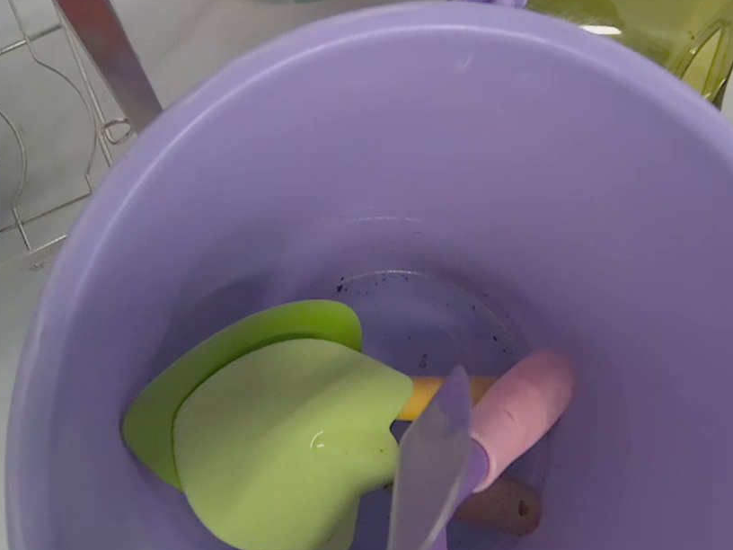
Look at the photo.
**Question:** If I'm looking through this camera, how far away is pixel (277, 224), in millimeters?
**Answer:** 225 mm

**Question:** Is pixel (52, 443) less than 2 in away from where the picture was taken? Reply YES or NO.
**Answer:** NO

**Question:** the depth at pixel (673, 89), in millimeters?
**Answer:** 161 mm

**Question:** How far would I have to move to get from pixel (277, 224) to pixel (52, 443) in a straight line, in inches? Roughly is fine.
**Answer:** 4 in

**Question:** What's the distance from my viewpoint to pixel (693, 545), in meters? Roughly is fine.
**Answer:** 0.19 m

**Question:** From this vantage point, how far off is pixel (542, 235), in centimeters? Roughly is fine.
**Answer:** 23 cm

